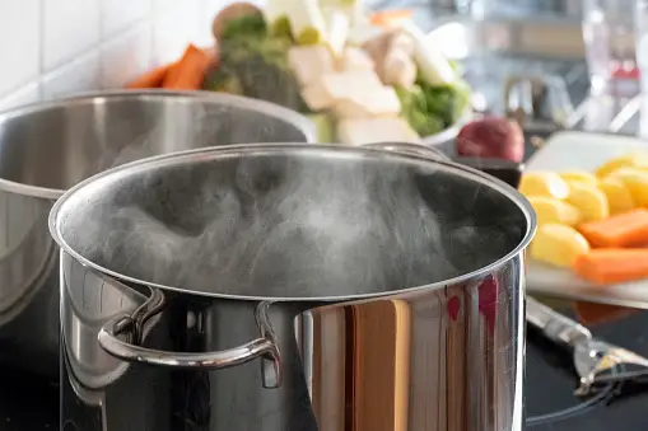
The estimated distance from the yellow potato near 558,244 to the carrot near 189,70 is 0.3 metres.
The camera's distance to pixel 131,107 comes out to 1.5 metres.
Depth-wise, pixel 175,98 exceeds pixel 49,359 by 0.2 metres.
From the look of it, the carrot near 189,70 is 1.6 metres from the camera.
In the depth comparison of pixel 302,167 and the yellow potato near 558,244, the closer one is pixel 302,167.
A straight line from pixel 131,107 to pixel 49,359 would be 0.3 metres long.
The vector from pixel 302,167 to pixel 175,98 has a length of 0.3 metres.
